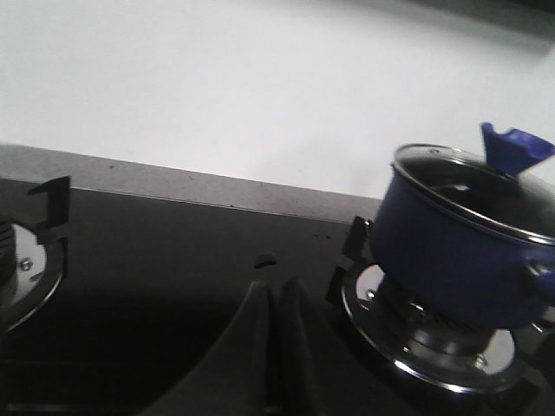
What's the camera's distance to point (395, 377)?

0.345 metres

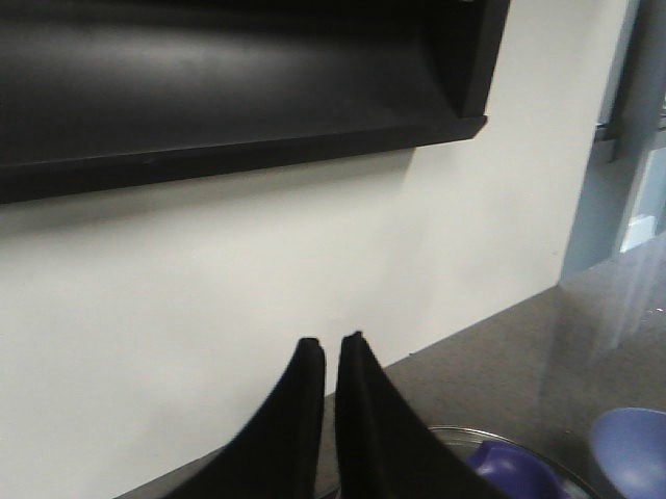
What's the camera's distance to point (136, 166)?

0.289 metres

